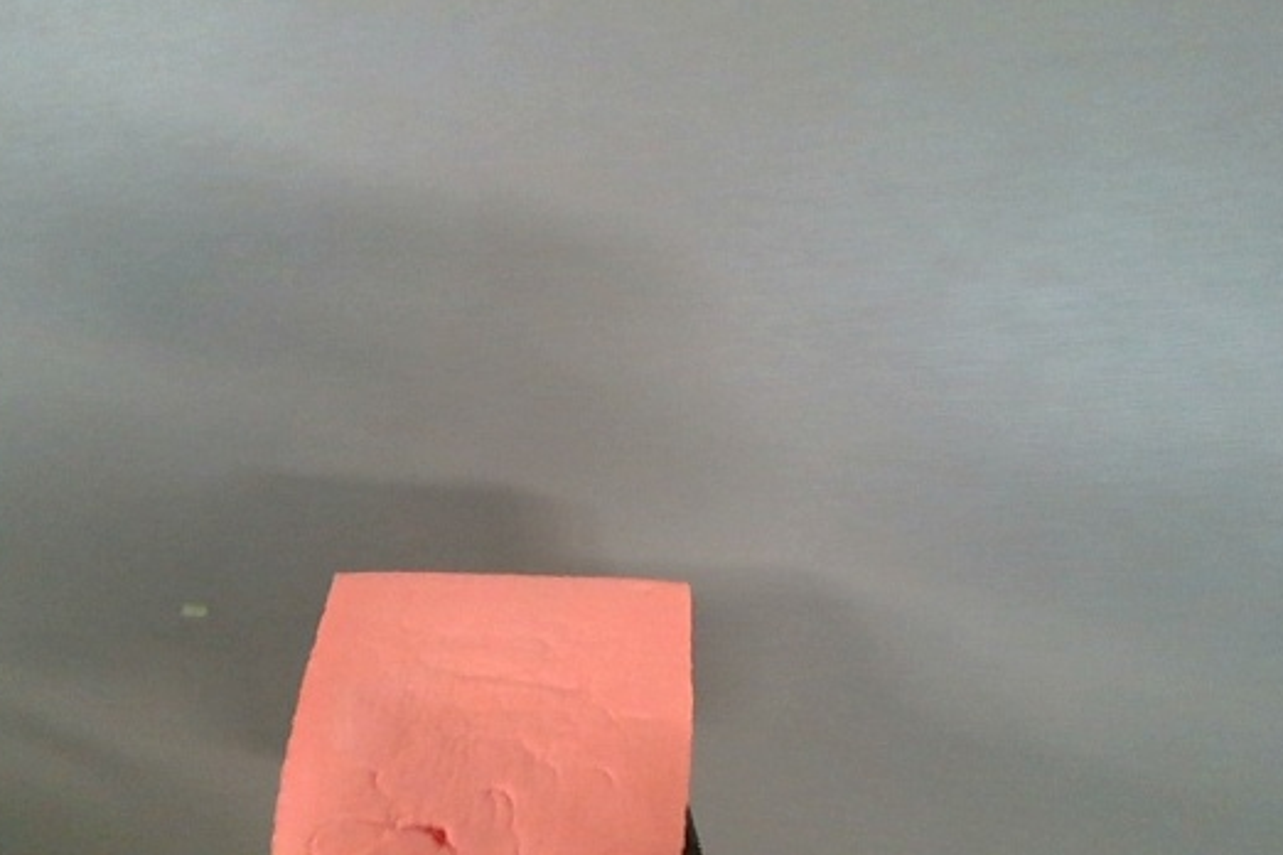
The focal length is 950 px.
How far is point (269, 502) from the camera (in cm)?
25.2
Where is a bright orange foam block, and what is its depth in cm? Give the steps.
Pixel: (485, 784)
Opposite edges: (276, 811), (681, 831)
Size in the image = √((681 - 276)² + (831 - 811)²) = 405 px
Physical size ≈ 5.6 cm
Distance = focal length · physical size / size in the image = 950 · 5.6 / 405 = 13.1 cm
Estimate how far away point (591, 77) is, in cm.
21.7
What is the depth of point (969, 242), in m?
0.21
